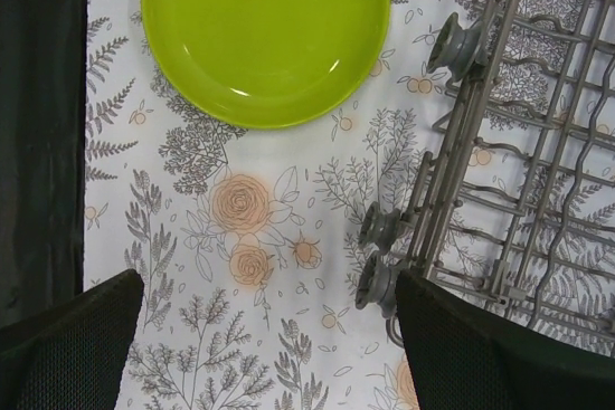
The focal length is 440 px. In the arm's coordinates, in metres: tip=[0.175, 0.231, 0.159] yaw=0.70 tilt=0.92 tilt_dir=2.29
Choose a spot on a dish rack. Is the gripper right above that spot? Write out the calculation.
Dish rack: pixel (547, 270)
Where the gripper would land: (275, 260)
Offset right in the image ≈ 0.175 m
Offset up in the image ≈ -0.006 m
Image right, in the arm's axes = (cos(yaw), sin(yaw)) = (cos(0.70), sin(0.70)) = (0.765, 0.644)
Image up, in the arm's axes = (-sin(yaw), cos(yaw)) = (-0.644, 0.765)
Move = offset right × image right + offset up × image up = 0.175 × (0.765, 0.644) + (-0.006) × (-0.644, 0.765) = (0.138, 0.108) m
Target = tip + move = (0.175, 0.231) + (0.138, 0.108) = (0.313, 0.339) m
Distance to move = √(0.138² + 0.108²) = 0.175 m
Lined up (within 0.02 m)? 0.175 ≥ 0.02, so no
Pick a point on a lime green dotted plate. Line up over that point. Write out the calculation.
Lime green dotted plate: pixel (266, 36)
Where the gripper would land: (275, 260)
Offset right in the image ≈ -0.006 m
Offset up in the image ≈ 0.146 m
Image right, in the arm's axes = (cos(yaw), sin(yaw)) = (cos(0.70), sin(0.70)) = (0.765, 0.644)
Image up, in the arm's axes = (-sin(yaw), cos(yaw)) = (-0.644, 0.765)
Move = offset right × image right + offset up × image up = -0.006 × (0.765, 0.644) + 0.146 × (-0.644, 0.765) = (-0.099, 0.108) m
Target = tip + move = (0.175, 0.231) + (-0.099, 0.108) = (0.076, 0.339) m
Distance to move = √((-0.099)² + 0.108²) = 0.147 m
Already lined up (within 0.02 m)? 0.147 ≥ 0.02, so no
